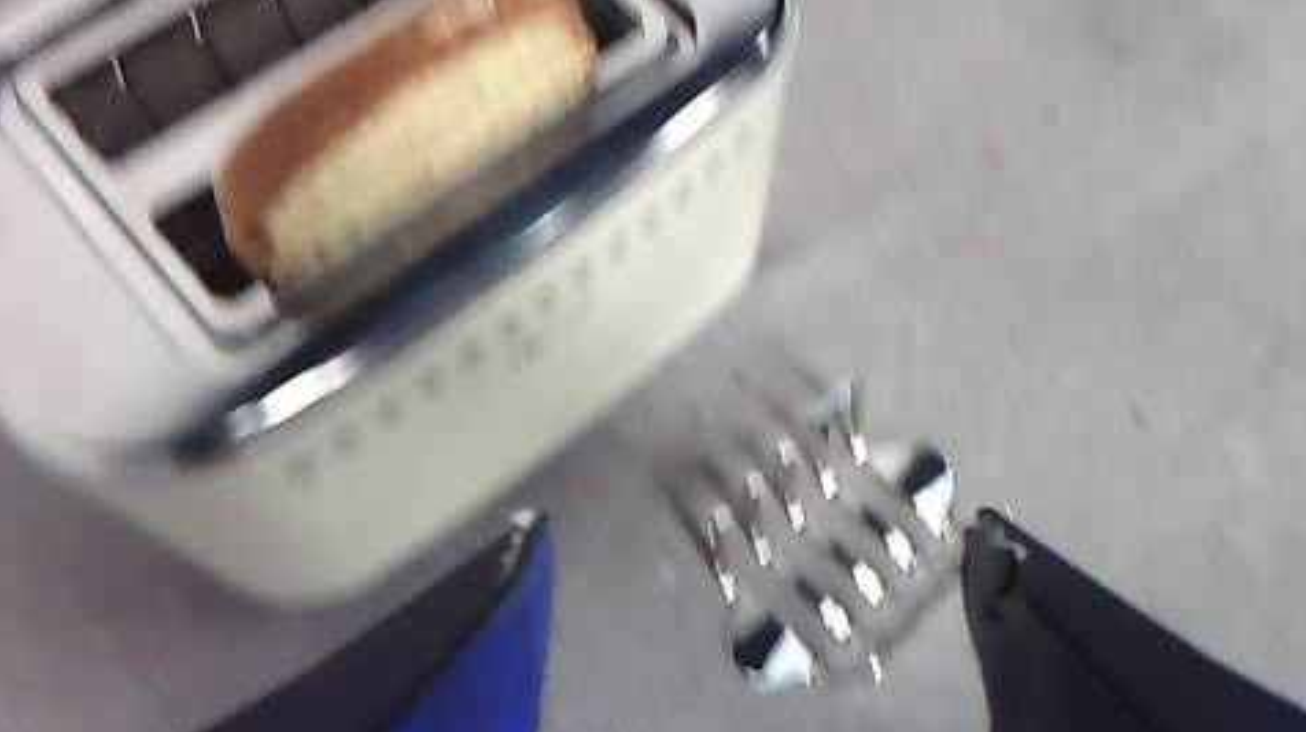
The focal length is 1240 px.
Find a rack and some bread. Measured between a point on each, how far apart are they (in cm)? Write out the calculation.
Rack: pixel (818, 525), depth ~ 49.1 cm
Bread: pixel (404, 127), depth ~ 30.8 cm
Gap across the image ~ 17.2 cm
Depth gap = 49.1 - 30.8 = 18.3 cm
Straight-line distance = sqrt(gap across the image**2 + depth gap**2) = sqrt(17.2**2 + 18.3**2) = 25.1 cm
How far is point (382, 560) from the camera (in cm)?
44.5
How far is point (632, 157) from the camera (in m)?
0.350
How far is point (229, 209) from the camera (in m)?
0.302
